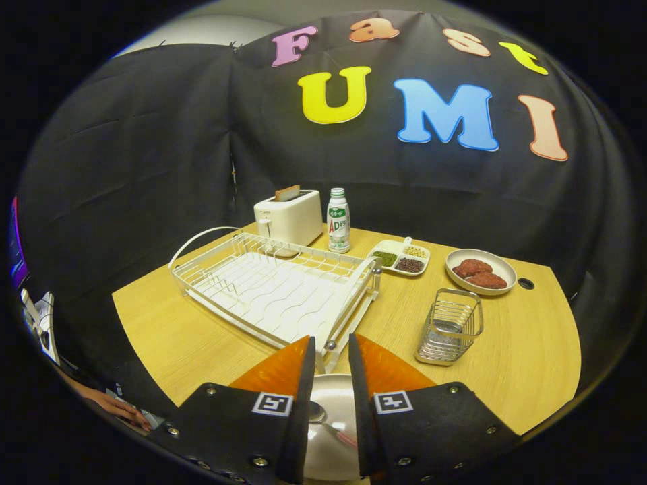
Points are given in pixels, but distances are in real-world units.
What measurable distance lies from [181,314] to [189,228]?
617 mm

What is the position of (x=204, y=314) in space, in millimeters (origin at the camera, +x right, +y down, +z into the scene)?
(-250, 169, 390)

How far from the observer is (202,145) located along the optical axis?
0.792 meters

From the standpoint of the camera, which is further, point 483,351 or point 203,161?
point 203,161

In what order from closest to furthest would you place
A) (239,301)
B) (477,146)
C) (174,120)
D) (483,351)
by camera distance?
(483,351) → (239,301) → (477,146) → (174,120)

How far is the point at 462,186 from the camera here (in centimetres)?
60.0

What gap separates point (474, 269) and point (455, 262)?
0.202 ft

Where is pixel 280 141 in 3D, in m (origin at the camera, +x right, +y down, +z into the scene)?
(-0.187, -0.488, 0.832)

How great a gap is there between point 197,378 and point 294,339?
0.186m

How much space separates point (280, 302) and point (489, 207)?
710mm

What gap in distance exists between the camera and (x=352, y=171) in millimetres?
760

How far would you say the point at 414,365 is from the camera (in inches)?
10.35

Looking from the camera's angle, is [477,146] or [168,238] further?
[168,238]

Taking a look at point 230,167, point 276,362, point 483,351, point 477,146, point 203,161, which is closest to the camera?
point 276,362

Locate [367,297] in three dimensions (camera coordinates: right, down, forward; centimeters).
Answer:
(8.7, 12.5, 42.0)

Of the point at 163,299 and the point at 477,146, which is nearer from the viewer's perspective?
the point at 163,299

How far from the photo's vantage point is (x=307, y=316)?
377 millimetres

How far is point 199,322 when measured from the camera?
14.38 inches

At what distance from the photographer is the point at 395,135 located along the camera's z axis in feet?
2.071

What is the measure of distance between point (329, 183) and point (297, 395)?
0.822 metres

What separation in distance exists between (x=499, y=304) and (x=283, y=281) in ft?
1.634

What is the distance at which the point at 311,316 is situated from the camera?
1.229 feet

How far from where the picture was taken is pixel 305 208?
61.8cm
